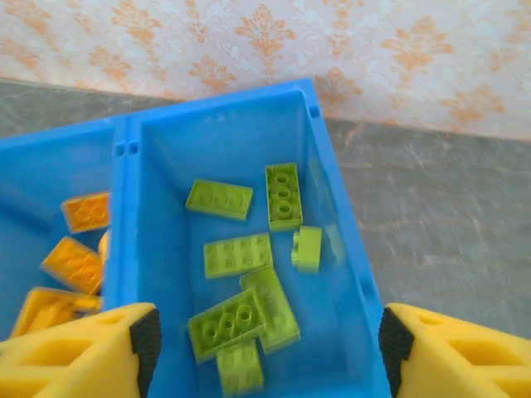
If the image is read out row by row starting from the top, is the small green block at column 227, row 201 reached after the green lego at column 283, row 332? no
If this photo were rotated 180 degrees, which would then sit nearer the top edge, the green lego at column 283, row 332 or the green brick at column 236, row 256? the green lego
